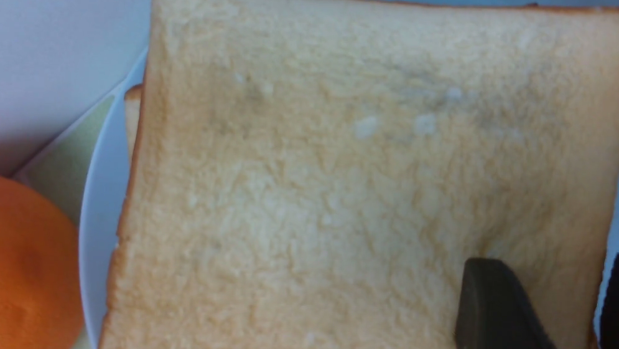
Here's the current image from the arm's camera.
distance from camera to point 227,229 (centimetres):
12.1
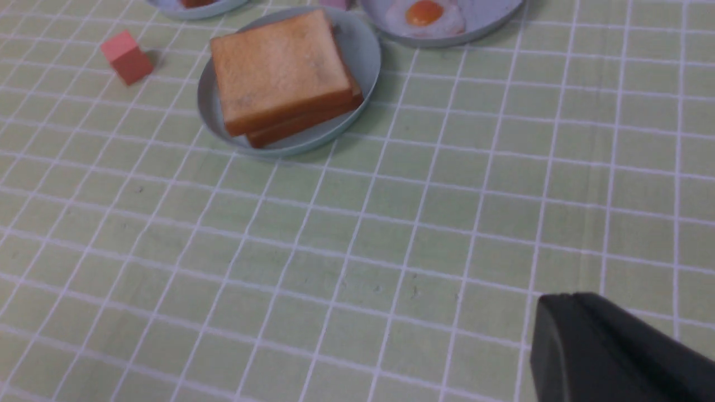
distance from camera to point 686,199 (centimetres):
38.7
